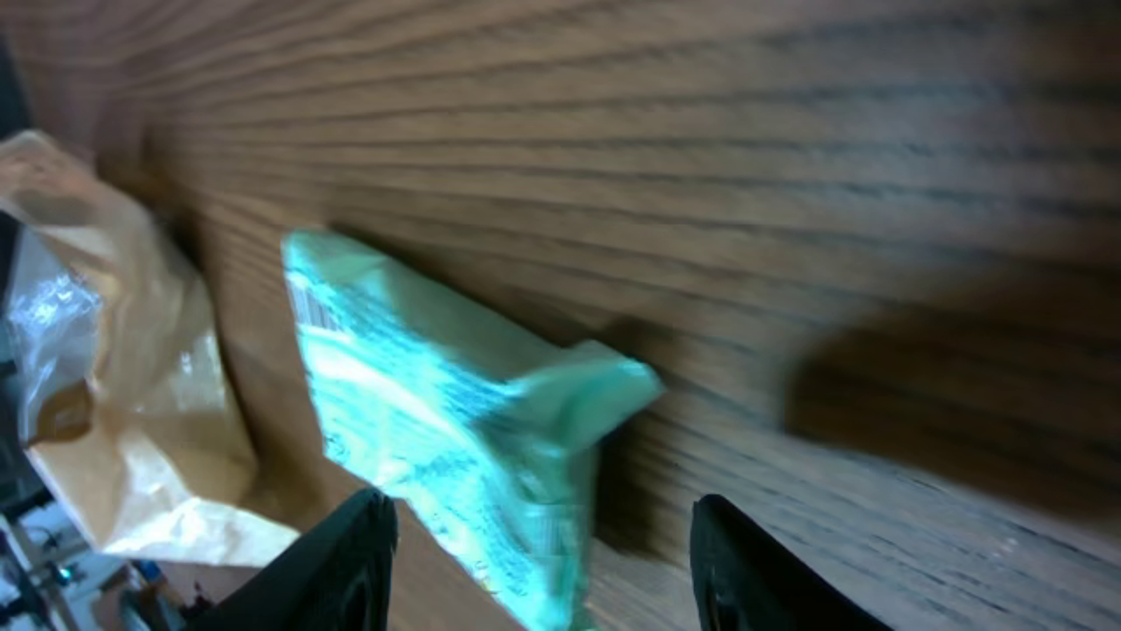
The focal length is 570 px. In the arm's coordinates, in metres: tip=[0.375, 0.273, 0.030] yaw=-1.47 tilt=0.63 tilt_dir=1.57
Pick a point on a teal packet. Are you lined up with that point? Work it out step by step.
Teal packet: pixel (468, 411)
Going straight down, the gripper lands at: (654, 425)
Gap right in the image ~ -0.028 m
Gap up in the image ~ 0.007 m
Image right, in the arm's axes = (cos(yaw), sin(yaw)) = (cos(-1.47), sin(-1.47)) = (0.101, -0.995)
Image up, in the arm's axes = (-sin(yaw), cos(yaw)) = (0.995, 0.101)
Move = gap right * image right + gap up * image up = -0.028 * (0.101, -0.995) + 0.007 * (0.995, 0.101) = (0.004, 0.029) m
Target = tip + move = (0.375, 0.273) + (0.004, 0.029) = (0.379, 0.302) m
Distance to move = sqrt(0.004**2 + 0.029**2) = 0.029 m
Lined up (within 0.02 m)? 0.029 >= 0.02, so no
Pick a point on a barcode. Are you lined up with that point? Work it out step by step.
Barcode: pixel (312, 314)
Going straight down, the gripper lands at: (654, 425)
Gap right in the image ~ -0.091 m
Gap up in the image ~ 0.011 m
Image right, in the arm's axes = (cos(yaw), sin(yaw)) = (cos(-1.47), sin(-1.47)) = (0.101, -0.995)
Image up, in the arm's axes = (-sin(yaw), cos(yaw)) = (0.995, 0.101)
Move = gap right * image right + gap up * image up = -0.091 * (0.101, -0.995) + 0.011 * (0.995, 0.101) = (0.002, 0.092) m
Target = tip + move = (0.375, 0.273) + (0.002, 0.092) = (0.377, 0.365) m
Distance to move = sqrt(0.002**2 + 0.092**2) = 0.092 m
Lined up (within 0.02 m)? 0.092 >= 0.02, so no
